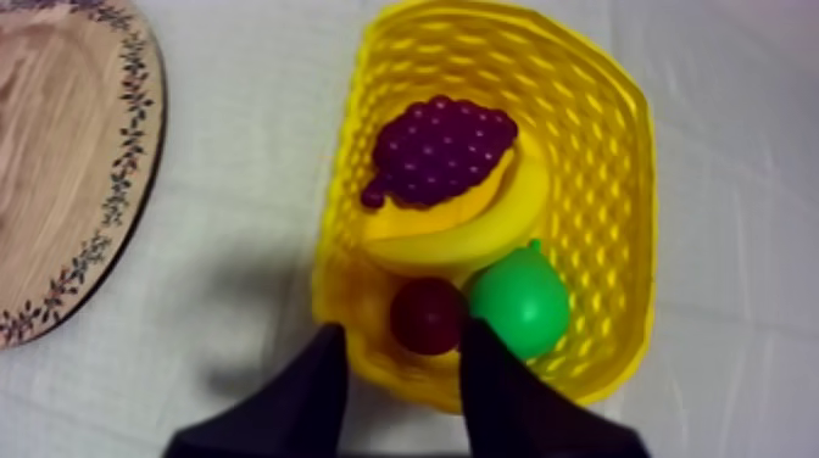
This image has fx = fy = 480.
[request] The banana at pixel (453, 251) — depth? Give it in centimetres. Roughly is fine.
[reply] Depth: 29 centimetres.
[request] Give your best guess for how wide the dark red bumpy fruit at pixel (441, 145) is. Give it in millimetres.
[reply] Probably around 74 millimetres.
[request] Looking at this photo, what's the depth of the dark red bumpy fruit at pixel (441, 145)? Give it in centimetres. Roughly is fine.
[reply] Estimated at 28 centimetres.
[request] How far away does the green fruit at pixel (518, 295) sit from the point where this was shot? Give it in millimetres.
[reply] Around 269 millimetres.
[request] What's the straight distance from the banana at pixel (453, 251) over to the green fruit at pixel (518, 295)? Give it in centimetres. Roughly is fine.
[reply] That's roughly 5 centimetres.
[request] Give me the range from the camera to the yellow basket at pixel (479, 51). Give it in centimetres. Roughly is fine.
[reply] Estimated at 29 centimetres.
